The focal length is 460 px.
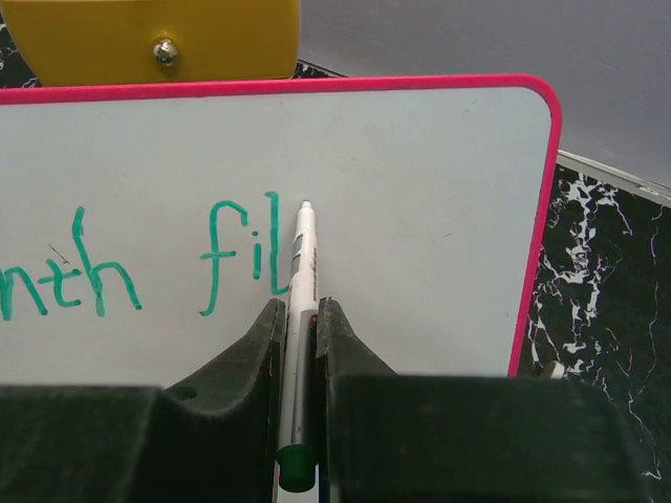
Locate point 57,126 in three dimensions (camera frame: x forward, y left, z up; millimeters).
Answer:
(180, 112, 51)

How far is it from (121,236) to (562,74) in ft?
1.595

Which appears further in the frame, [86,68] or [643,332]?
[643,332]

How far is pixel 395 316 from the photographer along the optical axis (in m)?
0.244

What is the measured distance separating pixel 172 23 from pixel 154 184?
0.737 feet

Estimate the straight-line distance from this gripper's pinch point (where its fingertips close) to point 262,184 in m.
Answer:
0.078

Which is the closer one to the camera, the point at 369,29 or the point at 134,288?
the point at 134,288

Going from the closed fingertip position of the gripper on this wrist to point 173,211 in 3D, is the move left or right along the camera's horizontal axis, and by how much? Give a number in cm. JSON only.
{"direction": "left", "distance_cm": 6.2}

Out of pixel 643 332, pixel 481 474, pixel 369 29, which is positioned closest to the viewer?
pixel 481 474

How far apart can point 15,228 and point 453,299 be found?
21.2cm

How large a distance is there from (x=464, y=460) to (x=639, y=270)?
53.8cm

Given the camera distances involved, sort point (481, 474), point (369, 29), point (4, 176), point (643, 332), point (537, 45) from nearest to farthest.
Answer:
point (481, 474) < point (4, 176) < point (643, 332) < point (537, 45) < point (369, 29)

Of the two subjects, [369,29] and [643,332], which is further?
[369,29]

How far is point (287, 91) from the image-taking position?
19.3cm

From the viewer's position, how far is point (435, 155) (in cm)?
21.5

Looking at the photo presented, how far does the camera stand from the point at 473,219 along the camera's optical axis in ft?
0.759

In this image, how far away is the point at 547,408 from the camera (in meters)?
0.033

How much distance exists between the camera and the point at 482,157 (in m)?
0.220

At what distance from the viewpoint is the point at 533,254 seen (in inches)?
9.72

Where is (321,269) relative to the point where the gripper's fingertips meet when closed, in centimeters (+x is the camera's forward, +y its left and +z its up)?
(7.7, -0.3, 1.0)

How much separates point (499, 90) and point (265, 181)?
0.377 ft

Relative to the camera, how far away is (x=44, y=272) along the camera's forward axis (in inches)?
7.91

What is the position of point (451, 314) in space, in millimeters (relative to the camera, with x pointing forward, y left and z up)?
(251, -64, -35)

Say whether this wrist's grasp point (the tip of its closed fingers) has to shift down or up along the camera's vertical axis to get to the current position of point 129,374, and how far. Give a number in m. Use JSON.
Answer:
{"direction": "down", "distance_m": 0.043}

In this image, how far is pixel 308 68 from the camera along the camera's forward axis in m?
0.586

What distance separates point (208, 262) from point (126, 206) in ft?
0.142

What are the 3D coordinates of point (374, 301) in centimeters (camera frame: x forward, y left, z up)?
(23.8, -2.0, -2.6)
